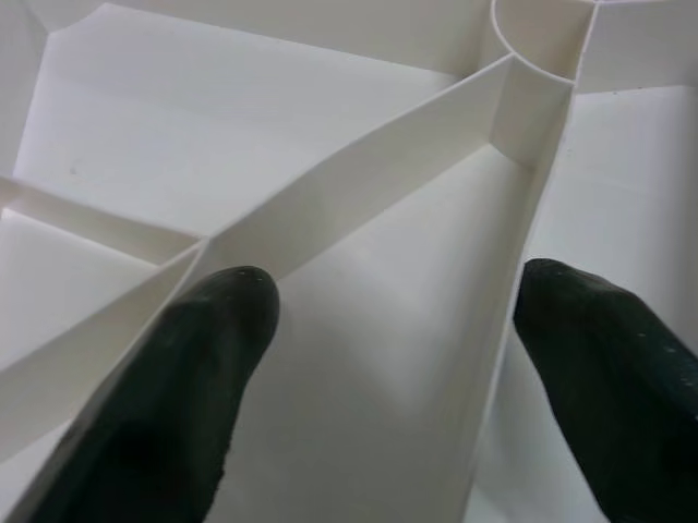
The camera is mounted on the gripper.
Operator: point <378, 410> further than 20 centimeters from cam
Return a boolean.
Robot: false
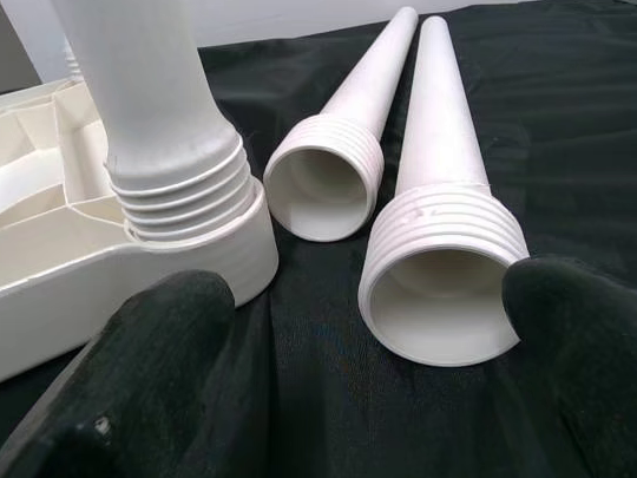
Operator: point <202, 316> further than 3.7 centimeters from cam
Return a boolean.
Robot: true
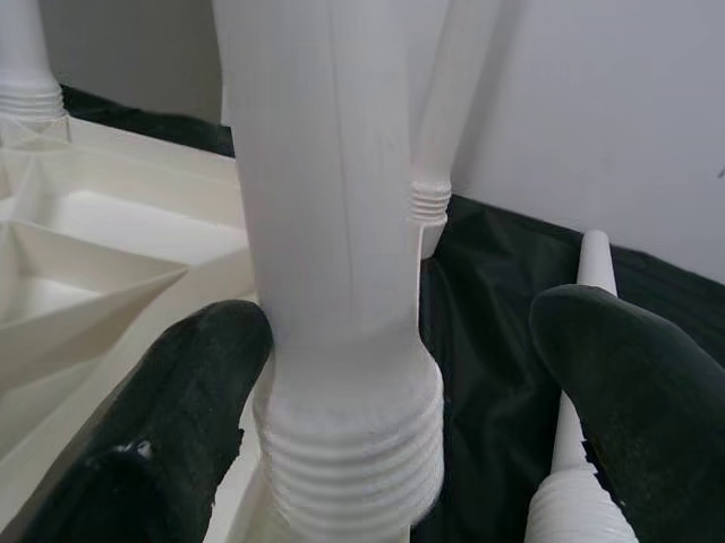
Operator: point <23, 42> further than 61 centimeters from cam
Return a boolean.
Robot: false
